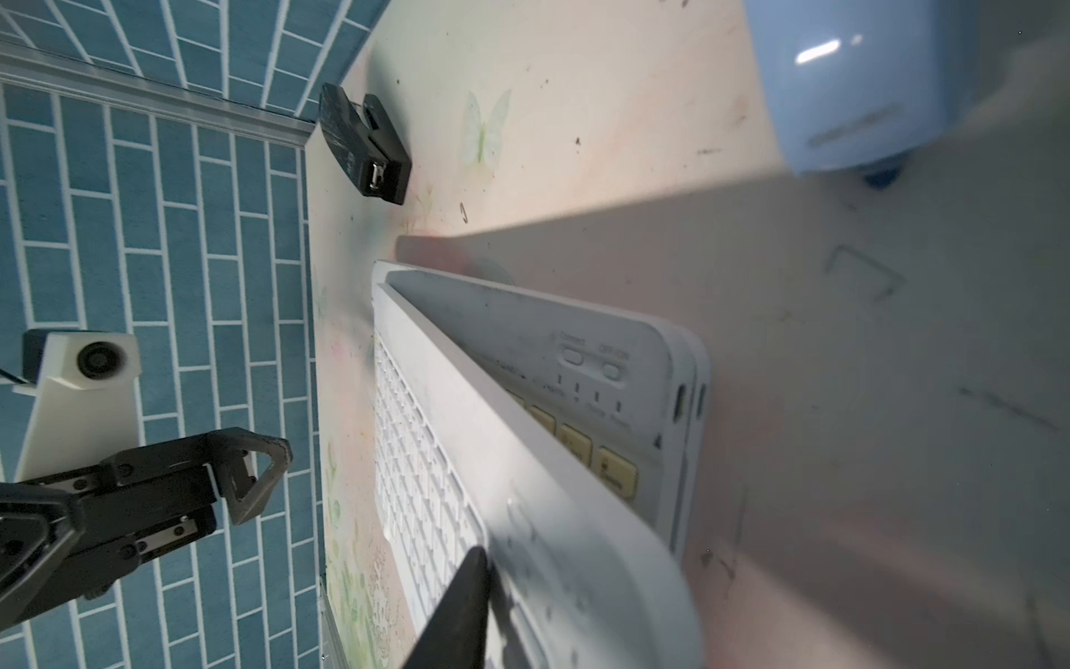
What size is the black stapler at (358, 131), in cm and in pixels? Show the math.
Actual span ≈ 9.9 cm
Edge pixels: (334, 85), (396, 203)
Span in the image = √((396 − 334)² + (203 − 85)²) = 133 px
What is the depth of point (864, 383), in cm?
7.7
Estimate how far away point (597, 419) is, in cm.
10.3
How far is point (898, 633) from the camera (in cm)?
7.5
